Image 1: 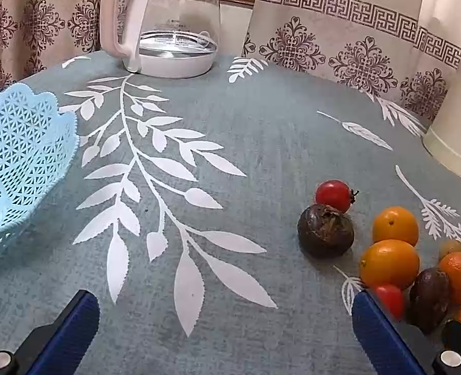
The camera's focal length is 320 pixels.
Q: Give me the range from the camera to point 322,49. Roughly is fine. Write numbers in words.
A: Fifty-eight centimetres.
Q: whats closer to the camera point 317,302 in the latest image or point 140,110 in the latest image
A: Point 317,302 in the latest image.
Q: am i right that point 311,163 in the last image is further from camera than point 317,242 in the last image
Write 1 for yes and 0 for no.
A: 1
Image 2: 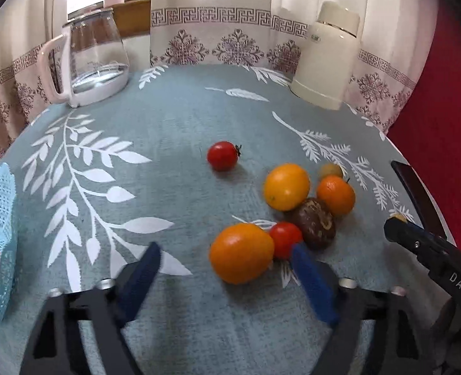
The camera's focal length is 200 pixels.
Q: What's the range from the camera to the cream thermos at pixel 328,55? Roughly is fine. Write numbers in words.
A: Twenty-eight centimetres.
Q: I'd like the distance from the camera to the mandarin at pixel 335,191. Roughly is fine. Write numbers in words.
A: Fifteen centimetres.
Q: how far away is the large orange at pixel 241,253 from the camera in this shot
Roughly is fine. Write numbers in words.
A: Ten centimetres.
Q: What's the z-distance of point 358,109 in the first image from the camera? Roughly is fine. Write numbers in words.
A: Forty-seven centimetres.
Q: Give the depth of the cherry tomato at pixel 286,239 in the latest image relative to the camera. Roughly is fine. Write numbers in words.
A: Thirteen centimetres.
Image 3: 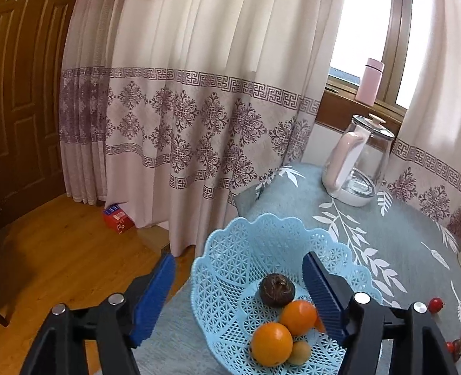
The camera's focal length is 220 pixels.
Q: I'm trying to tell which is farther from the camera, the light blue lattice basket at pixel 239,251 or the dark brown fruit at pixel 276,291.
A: The light blue lattice basket.
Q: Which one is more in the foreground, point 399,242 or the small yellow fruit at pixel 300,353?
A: The small yellow fruit at pixel 300,353.
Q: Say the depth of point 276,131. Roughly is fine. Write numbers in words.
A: Sixty-five centimetres.
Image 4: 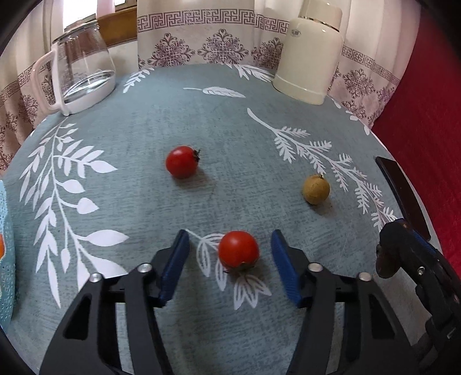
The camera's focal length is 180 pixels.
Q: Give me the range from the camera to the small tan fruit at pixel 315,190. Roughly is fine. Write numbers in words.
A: Fifteen centimetres.
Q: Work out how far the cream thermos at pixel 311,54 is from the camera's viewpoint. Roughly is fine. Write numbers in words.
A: Twenty-four centimetres.
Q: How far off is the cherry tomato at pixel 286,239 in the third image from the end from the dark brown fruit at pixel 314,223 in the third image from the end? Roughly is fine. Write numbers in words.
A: Three centimetres.
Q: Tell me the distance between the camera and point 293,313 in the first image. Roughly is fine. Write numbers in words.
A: Seventeen centimetres.
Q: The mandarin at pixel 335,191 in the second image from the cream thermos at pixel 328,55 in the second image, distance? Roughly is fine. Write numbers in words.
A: Thirty-one centimetres.
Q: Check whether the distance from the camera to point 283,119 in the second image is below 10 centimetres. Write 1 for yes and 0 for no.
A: 0
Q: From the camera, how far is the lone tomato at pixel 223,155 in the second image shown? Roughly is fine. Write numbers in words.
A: Eighteen centimetres.
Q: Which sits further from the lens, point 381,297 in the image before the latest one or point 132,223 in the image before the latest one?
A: Point 132,223 in the image before the latest one.
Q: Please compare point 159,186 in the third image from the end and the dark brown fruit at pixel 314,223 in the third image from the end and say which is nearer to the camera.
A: The dark brown fruit at pixel 314,223 in the third image from the end.
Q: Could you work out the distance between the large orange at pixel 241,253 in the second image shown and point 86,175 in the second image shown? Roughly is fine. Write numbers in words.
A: Eighteen centimetres.
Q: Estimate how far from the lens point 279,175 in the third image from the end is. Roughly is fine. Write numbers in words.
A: Sixteen centimetres.
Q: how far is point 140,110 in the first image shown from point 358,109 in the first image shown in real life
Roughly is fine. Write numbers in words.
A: Thirty-four centimetres.
